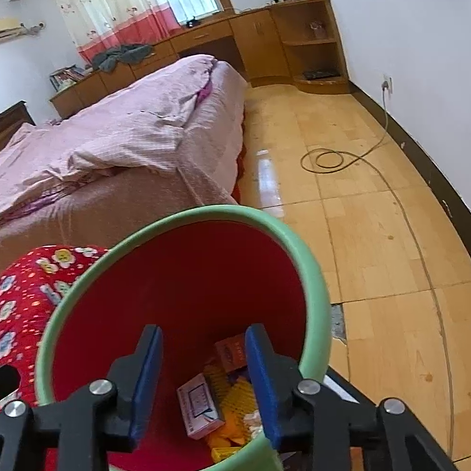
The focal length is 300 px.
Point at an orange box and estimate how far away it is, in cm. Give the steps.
Location: (232, 351)
Edge pixels: (227, 337), (238, 370)
Apparent span = √((238 − 227)² + (370 − 337)²) = 35 px
Actual span ≈ 4.7 cm
Depth = focal length × actual span / apparent span = 300 × 4.7 / 35 = 40.3 cm
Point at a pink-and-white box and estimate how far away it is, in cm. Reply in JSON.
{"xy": [198, 409], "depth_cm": 34.9}
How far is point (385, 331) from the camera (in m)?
0.656
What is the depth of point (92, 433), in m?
0.060
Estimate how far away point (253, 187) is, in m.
1.331
